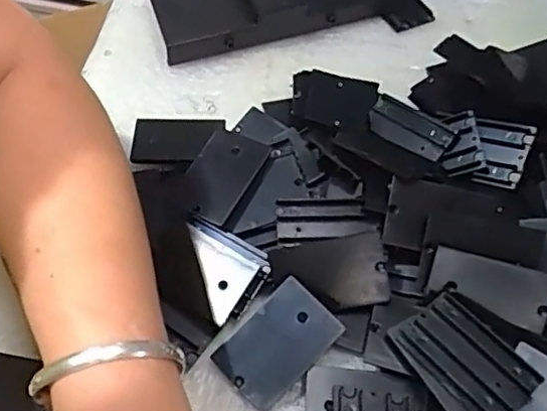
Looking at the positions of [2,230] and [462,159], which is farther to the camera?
[462,159]

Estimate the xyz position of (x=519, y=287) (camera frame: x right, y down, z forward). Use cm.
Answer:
(11.5, 3.8, 29.6)

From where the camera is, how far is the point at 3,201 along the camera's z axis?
0.242 metres

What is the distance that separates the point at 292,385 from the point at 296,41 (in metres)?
0.249

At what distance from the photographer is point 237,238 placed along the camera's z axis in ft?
1.029

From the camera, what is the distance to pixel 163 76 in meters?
0.402

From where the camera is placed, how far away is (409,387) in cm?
28.7

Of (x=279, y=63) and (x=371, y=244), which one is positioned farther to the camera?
(x=279, y=63)

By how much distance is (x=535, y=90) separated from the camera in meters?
0.360

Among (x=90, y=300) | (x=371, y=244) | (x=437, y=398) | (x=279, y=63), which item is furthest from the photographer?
(x=279, y=63)

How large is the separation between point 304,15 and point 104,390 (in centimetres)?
30.9

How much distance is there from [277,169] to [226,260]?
63 mm

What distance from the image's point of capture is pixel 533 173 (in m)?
0.336

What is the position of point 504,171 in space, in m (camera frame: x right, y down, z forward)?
(0.122, -0.018, 0.331)

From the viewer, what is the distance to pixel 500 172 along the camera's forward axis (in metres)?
0.332

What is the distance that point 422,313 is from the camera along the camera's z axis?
294mm

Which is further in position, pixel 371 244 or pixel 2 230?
pixel 371 244

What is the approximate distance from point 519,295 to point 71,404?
0.209 m

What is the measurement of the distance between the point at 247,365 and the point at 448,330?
9.4 centimetres

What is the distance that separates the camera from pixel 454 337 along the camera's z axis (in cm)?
28.4

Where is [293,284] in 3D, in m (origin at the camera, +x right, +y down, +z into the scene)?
(0.009, 0.038, 0.296)

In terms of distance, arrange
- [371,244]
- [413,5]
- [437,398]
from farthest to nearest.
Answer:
[413,5]
[371,244]
[437,398]

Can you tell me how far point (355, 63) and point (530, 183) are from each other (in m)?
0.158
